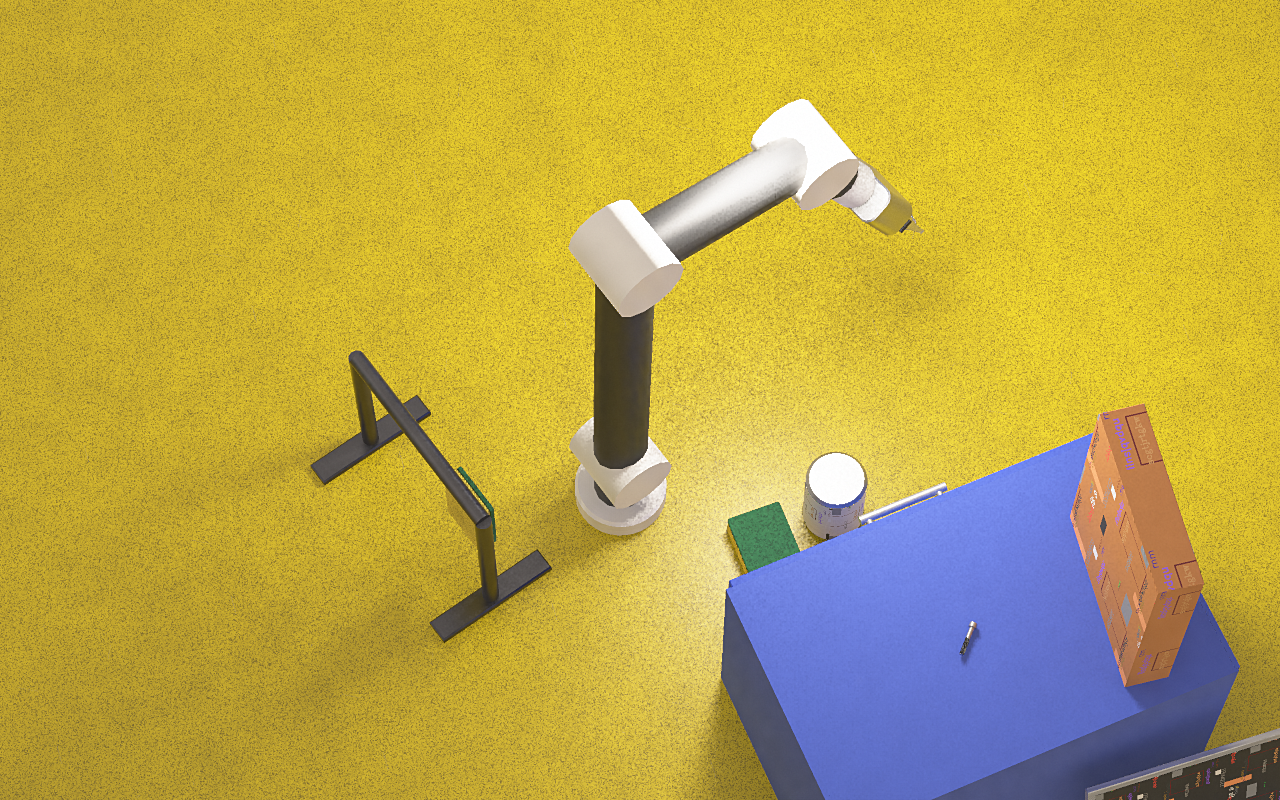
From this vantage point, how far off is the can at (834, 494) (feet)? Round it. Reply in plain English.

About 14 ft from the camera.

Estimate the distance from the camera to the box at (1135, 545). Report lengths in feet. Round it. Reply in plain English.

Its depth is about 13 ft.

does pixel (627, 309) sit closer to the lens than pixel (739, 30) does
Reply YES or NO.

YES.

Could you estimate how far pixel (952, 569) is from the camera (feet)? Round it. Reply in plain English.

Roughly 14 ft.

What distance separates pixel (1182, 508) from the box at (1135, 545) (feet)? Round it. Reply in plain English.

Looks like 2 ft.

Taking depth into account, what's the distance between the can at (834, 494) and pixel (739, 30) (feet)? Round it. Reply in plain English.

2 ft

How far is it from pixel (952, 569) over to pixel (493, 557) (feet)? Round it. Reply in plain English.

About 2 ft.

